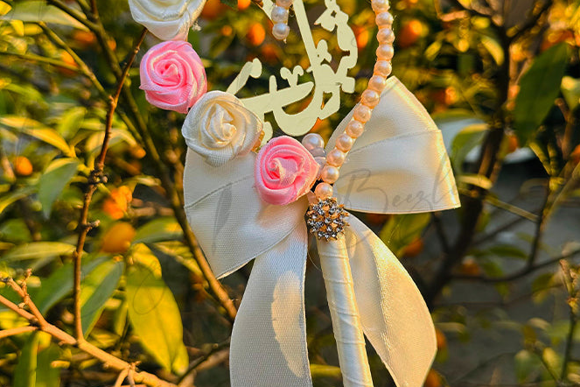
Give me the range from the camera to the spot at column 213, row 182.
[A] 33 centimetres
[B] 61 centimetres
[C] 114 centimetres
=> A
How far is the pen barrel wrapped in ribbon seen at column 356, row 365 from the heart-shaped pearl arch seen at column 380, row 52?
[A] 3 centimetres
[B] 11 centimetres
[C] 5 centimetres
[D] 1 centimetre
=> B
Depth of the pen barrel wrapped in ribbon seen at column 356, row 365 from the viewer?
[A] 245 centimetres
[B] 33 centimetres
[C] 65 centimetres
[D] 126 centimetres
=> B
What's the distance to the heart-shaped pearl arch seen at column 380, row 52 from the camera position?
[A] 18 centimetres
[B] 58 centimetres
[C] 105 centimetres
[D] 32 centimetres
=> D
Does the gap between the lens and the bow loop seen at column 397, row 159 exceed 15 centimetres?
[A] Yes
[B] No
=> A
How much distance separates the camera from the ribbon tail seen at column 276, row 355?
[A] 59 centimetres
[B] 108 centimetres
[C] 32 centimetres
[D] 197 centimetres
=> C
